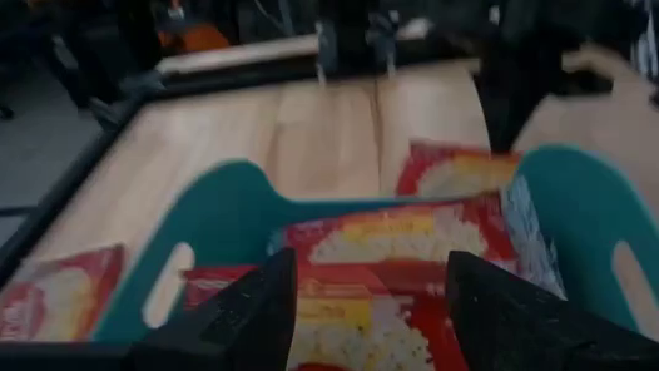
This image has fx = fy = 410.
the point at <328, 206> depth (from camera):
0.306 m
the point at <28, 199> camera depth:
2.222 m
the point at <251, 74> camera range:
0.672 m
